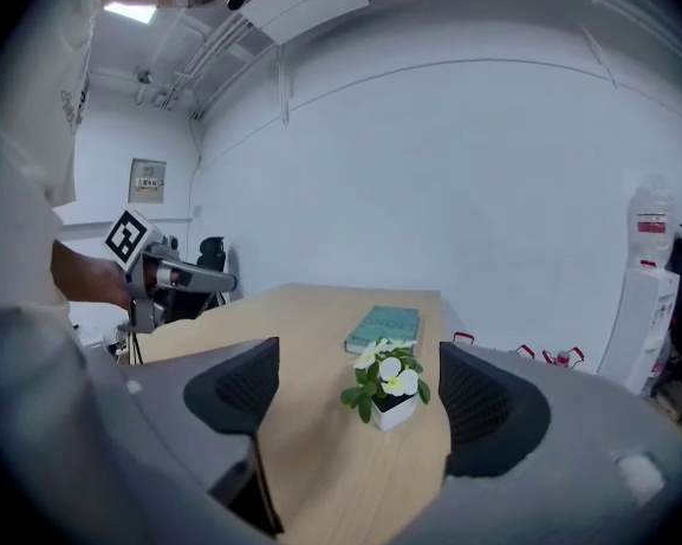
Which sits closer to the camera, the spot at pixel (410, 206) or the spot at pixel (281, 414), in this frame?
spot at pixel (281, 414)

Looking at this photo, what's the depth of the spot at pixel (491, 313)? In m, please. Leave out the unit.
0.740

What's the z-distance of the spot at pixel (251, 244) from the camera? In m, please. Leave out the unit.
1.494

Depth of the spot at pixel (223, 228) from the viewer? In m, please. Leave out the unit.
1.679

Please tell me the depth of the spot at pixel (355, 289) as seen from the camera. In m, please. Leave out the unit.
1.019

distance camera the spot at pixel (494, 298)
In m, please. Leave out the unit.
0.720

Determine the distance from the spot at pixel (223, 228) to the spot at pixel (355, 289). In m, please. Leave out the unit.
1.558

